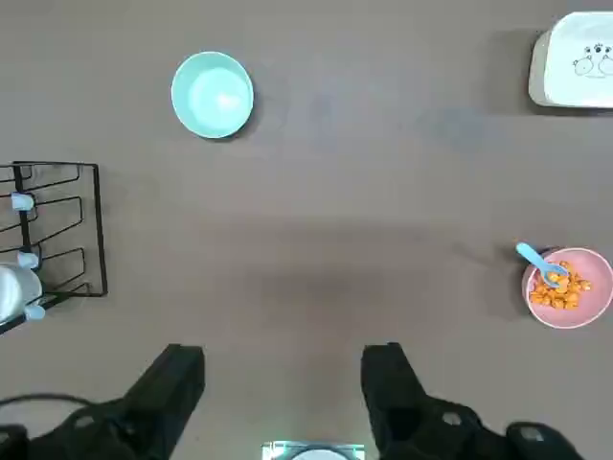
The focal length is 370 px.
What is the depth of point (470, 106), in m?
0.575
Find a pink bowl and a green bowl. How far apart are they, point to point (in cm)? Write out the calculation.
Pink bowl: pixel (570, 287), depth ≈ 60.6 cm
Green bowl: pixel (212, 93), depth ≈ 57.3 cm
Difference in the image plane ≈ 65.7 cm
Depth difference = 60.6 − 57.3 = 3.3 cm
Straight-line distance = √(difference in the image plane² + depth difference²) = √(65.7² + 3.3²) = 65.8 cm
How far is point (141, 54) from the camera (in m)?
0.562
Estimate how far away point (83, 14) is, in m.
0.551
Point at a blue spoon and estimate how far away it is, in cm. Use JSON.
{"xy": [536, 262], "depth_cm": 55.5}
